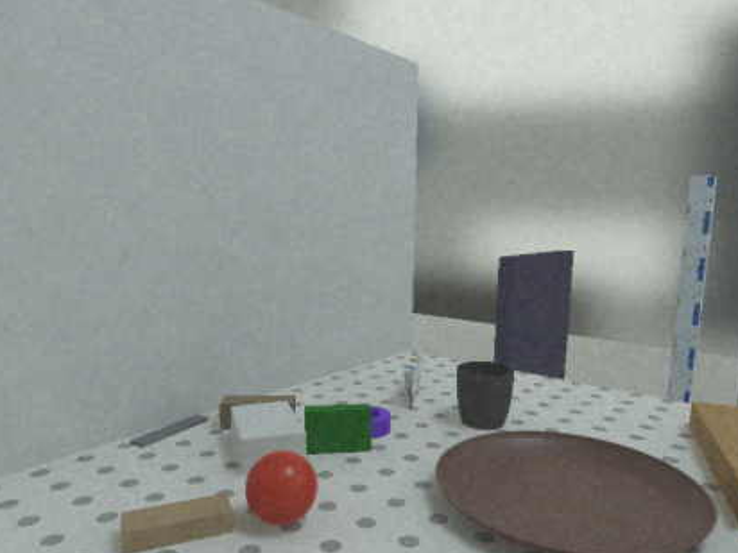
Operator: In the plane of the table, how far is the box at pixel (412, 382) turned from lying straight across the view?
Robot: approximately 78 deg
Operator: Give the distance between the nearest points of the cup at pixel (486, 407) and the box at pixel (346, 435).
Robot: approximately 4.7 inches
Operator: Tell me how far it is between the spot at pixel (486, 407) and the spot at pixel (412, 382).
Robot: approximately 4.5 inches
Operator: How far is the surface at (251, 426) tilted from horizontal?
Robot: approximately 0 deg
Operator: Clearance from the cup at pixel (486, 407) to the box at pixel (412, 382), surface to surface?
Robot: approximately 2.4 inches
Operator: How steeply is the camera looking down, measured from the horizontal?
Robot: approximately 6 deg
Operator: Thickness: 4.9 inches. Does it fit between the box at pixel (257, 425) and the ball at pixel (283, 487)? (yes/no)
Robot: no
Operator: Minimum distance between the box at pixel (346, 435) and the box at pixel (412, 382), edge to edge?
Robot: approximately 5.1 inches
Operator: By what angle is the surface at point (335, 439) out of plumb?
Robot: approximately 0 deg
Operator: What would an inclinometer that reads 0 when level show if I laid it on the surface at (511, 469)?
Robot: approximately 0 deg
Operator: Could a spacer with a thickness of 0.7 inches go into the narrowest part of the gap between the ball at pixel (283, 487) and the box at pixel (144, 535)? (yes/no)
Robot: no
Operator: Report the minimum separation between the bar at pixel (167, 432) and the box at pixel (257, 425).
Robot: approximately 2.4 inches
